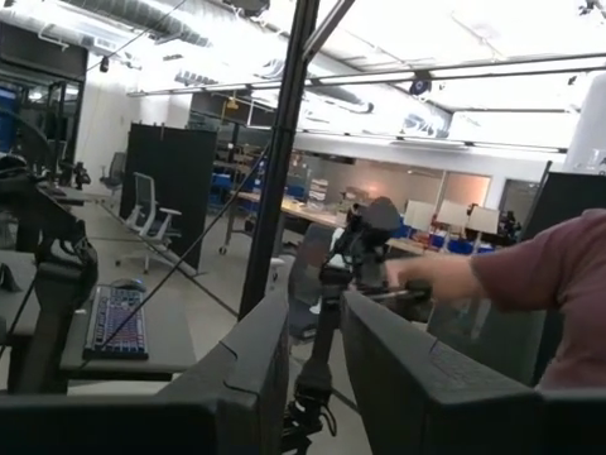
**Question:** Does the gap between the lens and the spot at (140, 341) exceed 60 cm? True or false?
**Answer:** True.

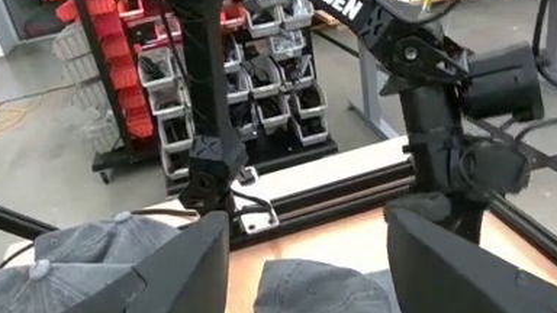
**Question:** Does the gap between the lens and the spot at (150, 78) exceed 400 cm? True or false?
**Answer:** False.

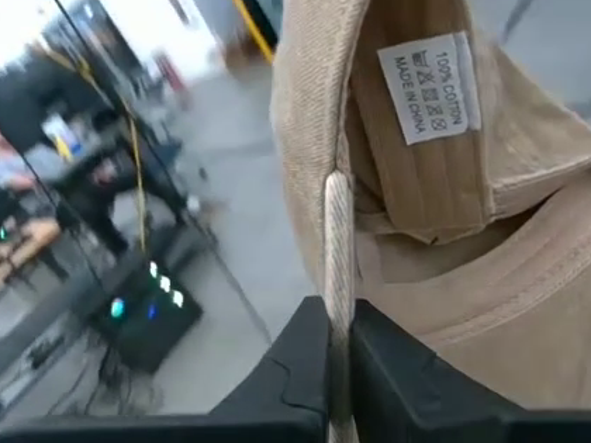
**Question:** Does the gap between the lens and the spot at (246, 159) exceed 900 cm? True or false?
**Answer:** False.

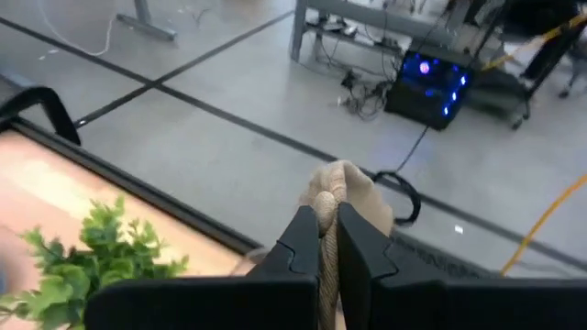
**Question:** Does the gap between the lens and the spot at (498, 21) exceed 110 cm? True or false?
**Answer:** True.

